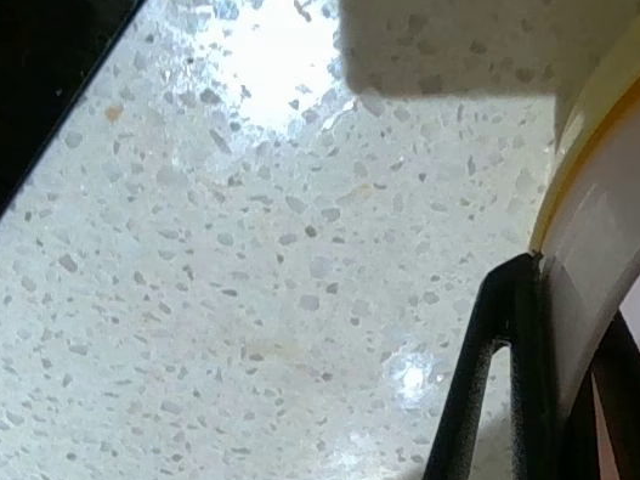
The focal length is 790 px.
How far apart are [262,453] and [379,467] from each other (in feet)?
0.11

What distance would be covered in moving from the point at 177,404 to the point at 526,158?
115 mm

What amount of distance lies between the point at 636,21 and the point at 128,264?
0.13 meters

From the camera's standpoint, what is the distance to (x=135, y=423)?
227mm

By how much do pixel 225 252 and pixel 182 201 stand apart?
0.02m

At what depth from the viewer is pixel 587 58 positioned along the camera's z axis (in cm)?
16.4

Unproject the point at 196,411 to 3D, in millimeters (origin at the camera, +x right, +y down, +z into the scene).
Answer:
(-33, 48, 224)

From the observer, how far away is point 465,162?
18.1 cm

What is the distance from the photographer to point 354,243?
0.19 m

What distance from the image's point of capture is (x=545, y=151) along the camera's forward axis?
0.18m

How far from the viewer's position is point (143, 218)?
19.4cm

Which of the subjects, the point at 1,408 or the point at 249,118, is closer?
the point at 249,118

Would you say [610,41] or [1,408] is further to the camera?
[1,408]

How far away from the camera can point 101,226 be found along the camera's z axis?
7.72 inches

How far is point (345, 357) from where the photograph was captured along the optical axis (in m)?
0.21

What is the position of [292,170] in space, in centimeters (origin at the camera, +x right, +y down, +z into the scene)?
(-0.5, -1.5, 18.5)

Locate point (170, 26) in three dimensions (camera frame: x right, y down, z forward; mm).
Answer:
(-29, -42, 171)

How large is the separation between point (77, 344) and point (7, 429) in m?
0.04

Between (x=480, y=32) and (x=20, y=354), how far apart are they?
142 mm

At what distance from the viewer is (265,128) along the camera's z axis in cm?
18.0
